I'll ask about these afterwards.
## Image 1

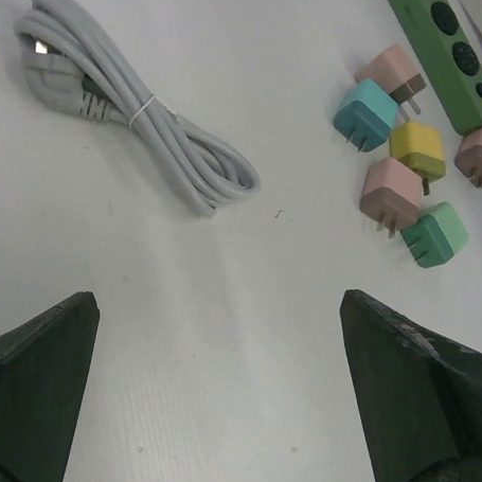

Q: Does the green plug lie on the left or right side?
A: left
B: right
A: B: right
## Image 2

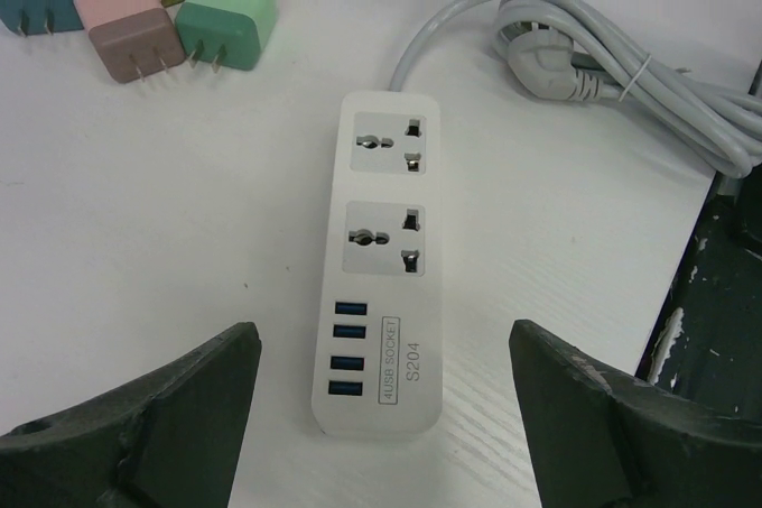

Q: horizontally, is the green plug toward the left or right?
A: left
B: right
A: A: left
